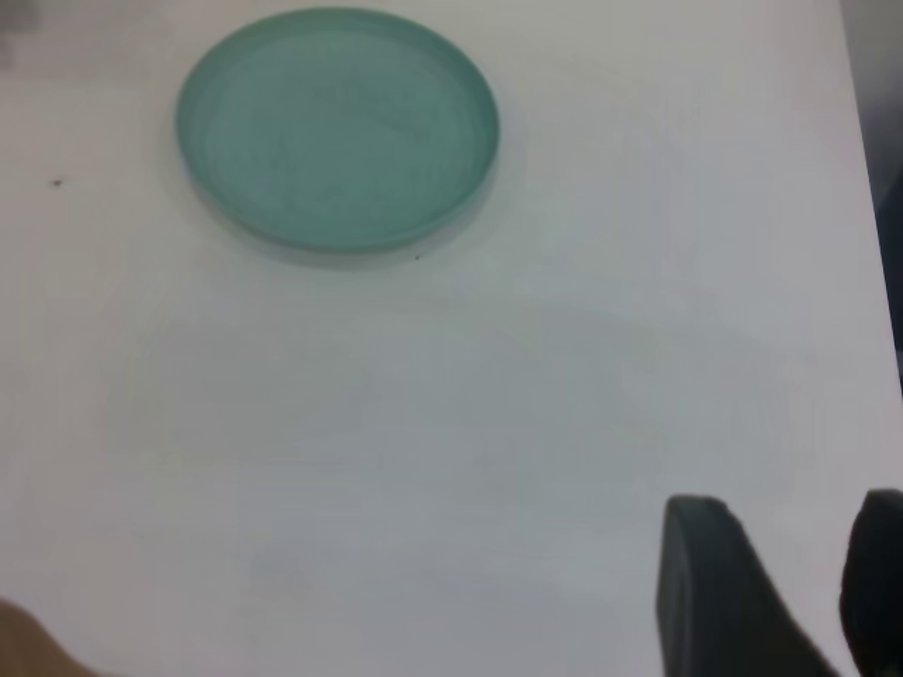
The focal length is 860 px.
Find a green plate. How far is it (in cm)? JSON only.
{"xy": [336, 130], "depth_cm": 56.8}
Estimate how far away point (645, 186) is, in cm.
57.0
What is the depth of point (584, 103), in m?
0.60
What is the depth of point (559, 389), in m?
0.49
